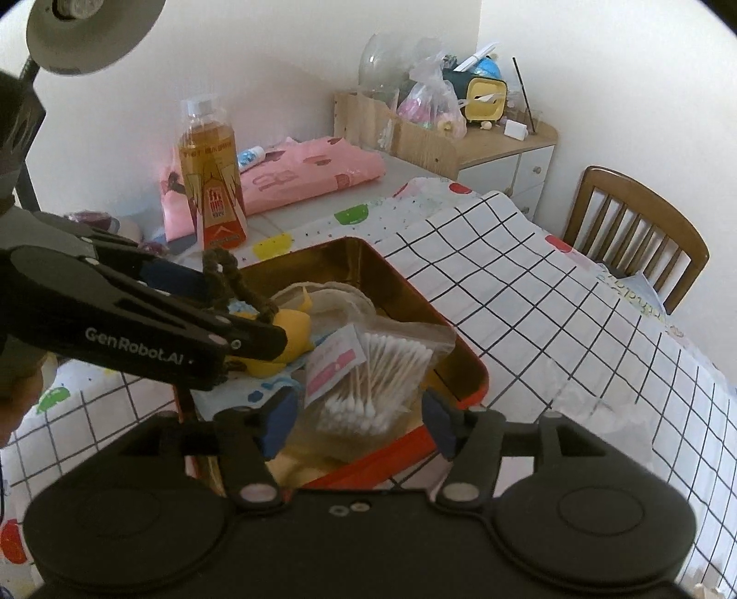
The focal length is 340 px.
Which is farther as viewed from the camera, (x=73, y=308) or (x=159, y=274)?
(x=159, y=274)

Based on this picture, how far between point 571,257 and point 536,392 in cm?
25.5

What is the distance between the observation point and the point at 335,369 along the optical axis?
201 millimetres

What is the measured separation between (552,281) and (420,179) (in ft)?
0.830

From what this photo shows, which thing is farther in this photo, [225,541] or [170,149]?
[170,149]

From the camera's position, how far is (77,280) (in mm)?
85

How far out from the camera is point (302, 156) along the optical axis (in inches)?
22.48

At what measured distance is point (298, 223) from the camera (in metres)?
0.427

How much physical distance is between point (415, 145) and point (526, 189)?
459 millimetres

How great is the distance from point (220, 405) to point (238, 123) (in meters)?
0.599

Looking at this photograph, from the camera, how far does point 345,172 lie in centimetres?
48.5

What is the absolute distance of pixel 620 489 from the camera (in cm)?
4.7

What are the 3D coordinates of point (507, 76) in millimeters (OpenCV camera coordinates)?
(459, -753, 817)

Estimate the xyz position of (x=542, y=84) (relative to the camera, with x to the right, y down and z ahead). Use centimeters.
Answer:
(55.6, -71.1, 77.3)

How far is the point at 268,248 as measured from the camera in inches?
15.08

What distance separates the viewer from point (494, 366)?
0.283 meters

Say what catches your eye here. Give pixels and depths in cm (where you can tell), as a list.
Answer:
- cotton-swab bag (373, 382): 19.6 cm
- lamp (92, 32)

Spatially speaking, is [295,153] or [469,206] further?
[295,153]
